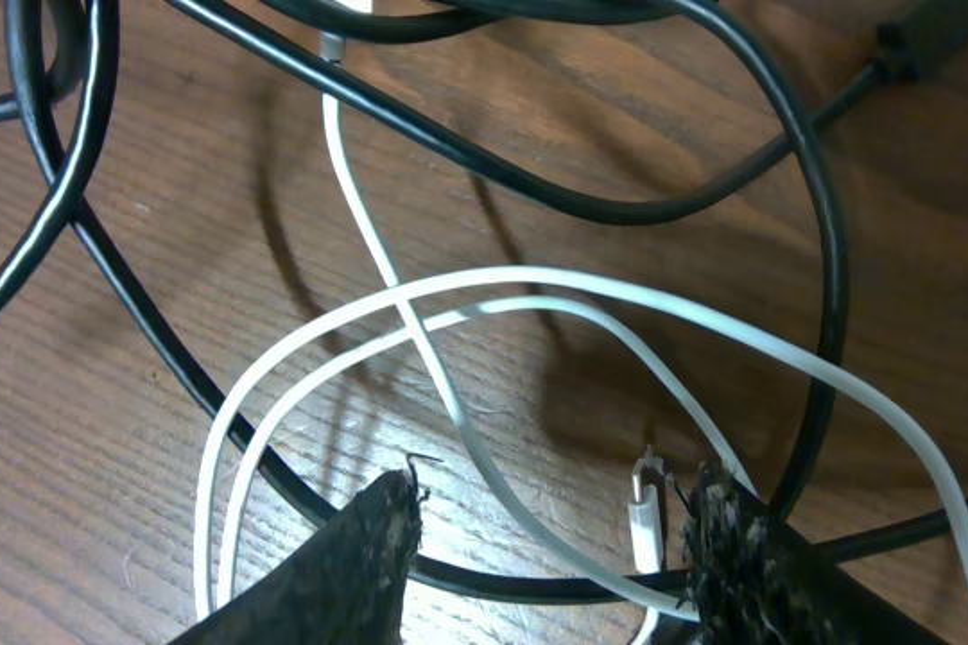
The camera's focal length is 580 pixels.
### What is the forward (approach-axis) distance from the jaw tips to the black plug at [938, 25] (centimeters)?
about 7.5 cm

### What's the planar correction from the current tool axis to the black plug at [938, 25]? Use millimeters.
89 mm right / 78 mm up

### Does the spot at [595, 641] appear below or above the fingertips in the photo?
below

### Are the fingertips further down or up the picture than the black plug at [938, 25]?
down

